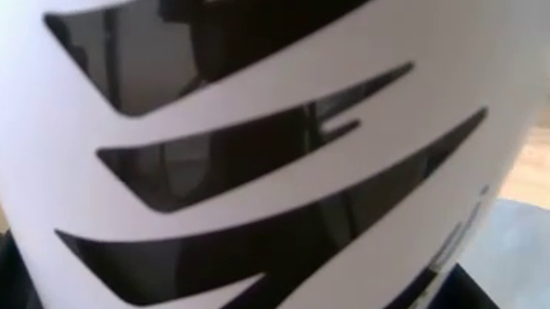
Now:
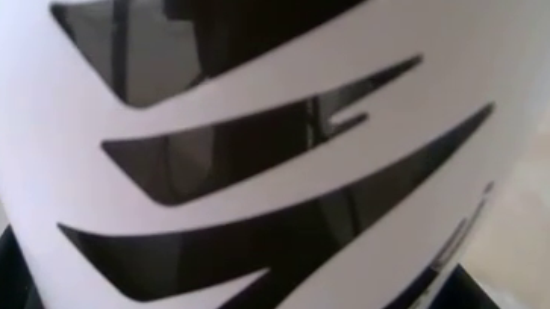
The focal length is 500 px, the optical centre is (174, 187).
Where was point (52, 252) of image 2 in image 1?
on the gripper
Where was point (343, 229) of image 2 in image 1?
on the gripper
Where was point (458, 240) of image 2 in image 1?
on the gripper
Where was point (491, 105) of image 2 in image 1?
on the gripper
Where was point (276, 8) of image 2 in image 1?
on the gripper
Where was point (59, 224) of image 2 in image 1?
on the gripper
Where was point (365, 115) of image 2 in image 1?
on the gripper
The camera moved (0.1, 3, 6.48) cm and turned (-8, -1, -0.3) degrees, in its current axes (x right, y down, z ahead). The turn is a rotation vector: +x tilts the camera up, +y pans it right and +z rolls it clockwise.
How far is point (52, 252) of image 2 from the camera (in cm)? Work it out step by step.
Same point in image 1: it moves with the camera, so can't triangulate
Depth ≈ 6.5 cm
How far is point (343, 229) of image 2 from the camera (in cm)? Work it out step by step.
Same point in image 1: it moves with the camera, so can't triangulate
Depth ≈ 5.5 cm
